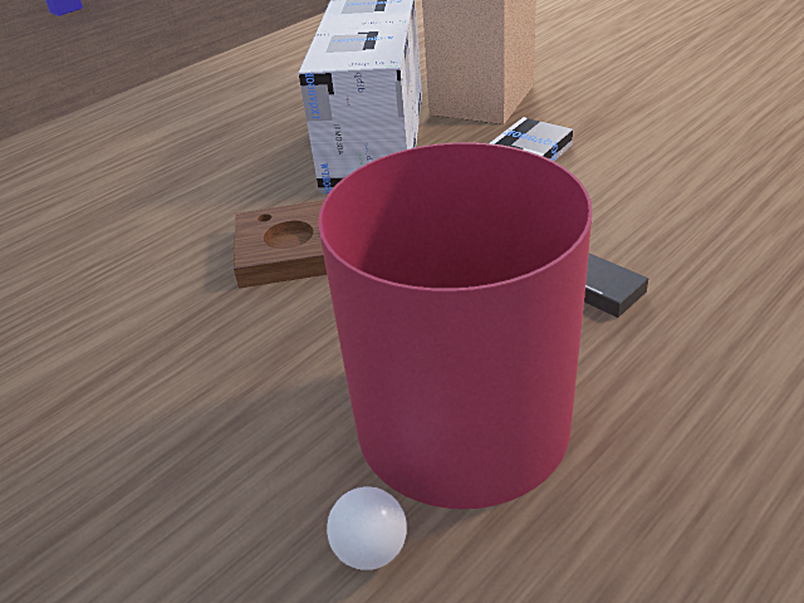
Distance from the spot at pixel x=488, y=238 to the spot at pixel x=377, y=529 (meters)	0.19
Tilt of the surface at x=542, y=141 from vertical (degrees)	90
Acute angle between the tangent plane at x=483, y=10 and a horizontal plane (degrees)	90
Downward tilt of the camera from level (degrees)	39
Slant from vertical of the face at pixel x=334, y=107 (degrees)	0
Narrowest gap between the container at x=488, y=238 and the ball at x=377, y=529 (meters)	0.02
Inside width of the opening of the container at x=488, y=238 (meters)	0.14
